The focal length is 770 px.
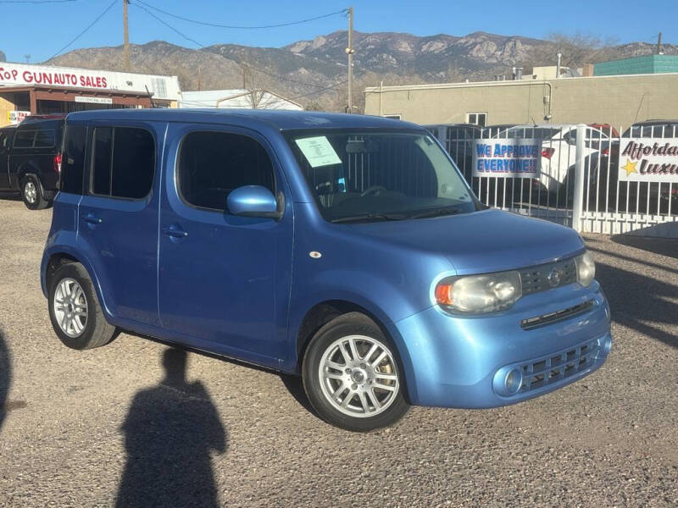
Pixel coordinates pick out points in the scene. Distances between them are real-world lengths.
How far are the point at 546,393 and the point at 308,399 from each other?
1.50m

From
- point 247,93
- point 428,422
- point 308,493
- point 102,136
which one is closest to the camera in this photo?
point 308,493

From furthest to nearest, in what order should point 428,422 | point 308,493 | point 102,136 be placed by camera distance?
point 102,136 > point 428,422 > point 308,493

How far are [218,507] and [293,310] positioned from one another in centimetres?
130

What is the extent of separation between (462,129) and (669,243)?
229 inches

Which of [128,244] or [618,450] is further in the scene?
[128,244]

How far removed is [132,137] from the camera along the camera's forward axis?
567cm

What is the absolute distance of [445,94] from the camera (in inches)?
1492

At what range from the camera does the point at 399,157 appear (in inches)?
210

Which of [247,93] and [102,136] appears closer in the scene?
[102,136]

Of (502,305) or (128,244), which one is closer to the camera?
(502,305)

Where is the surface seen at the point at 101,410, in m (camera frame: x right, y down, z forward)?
(-1.55, 1.02, 5.02)

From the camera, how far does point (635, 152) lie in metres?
11.8

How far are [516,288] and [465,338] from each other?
0.45m

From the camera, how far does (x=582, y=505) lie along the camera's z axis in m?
3.71

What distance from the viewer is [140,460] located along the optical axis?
168 inches

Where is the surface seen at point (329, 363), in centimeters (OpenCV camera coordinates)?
(-6, 64, 451)

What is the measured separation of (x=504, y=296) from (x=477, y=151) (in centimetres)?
954

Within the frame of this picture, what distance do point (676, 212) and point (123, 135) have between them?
9412mm

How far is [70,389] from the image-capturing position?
5.43 metres

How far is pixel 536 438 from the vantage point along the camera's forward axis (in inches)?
177

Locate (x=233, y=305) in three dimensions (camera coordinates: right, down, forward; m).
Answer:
(-0.68, 0.33, 4.92)

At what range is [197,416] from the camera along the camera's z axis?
4879 mm
